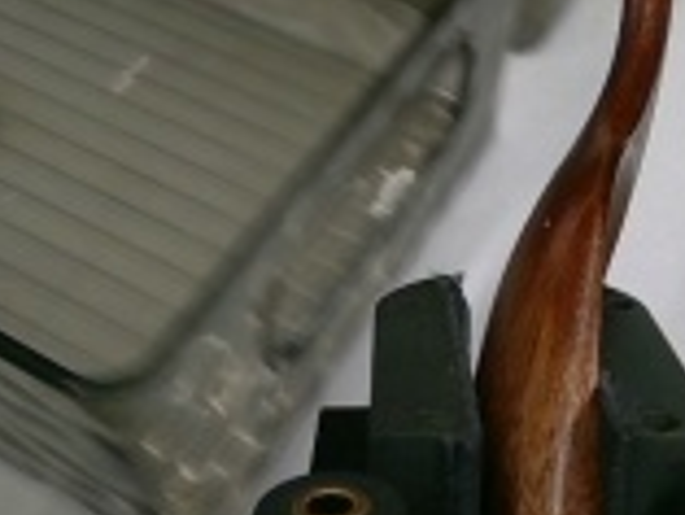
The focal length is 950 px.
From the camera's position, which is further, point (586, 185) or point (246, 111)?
point (246, 111)

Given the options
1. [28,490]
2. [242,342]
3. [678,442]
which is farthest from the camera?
[28,490]

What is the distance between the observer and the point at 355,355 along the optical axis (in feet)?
0.757

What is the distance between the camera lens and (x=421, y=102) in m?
0.201

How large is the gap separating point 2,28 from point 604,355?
0.860 feet

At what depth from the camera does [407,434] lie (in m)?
0.078

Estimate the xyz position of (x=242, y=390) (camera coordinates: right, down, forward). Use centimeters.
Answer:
(-1.8, 2.5, 17.9)

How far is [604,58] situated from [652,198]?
5.6 centimetres

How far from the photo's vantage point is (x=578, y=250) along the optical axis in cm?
8.8

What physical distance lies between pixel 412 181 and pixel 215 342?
80 millimetres

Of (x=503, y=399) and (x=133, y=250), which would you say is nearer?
(x=503, y=399)

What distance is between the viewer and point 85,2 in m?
0.307

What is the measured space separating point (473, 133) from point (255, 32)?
0.274 ft

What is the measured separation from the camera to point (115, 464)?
6.62 inches

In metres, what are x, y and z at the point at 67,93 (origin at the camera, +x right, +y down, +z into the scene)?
(-0.079, -0.047, 0.284)

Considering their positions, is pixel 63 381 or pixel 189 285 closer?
pixel 63 381

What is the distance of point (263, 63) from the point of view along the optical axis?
28.9 cm

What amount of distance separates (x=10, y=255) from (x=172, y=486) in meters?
0.100

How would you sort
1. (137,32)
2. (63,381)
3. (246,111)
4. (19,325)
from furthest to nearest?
(137,32)
(246,111)
(19,325)
(63,381)

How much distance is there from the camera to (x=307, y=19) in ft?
0.941

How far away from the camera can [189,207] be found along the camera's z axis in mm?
258

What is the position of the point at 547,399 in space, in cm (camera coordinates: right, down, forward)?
(1.8, 1.2, 8.2)
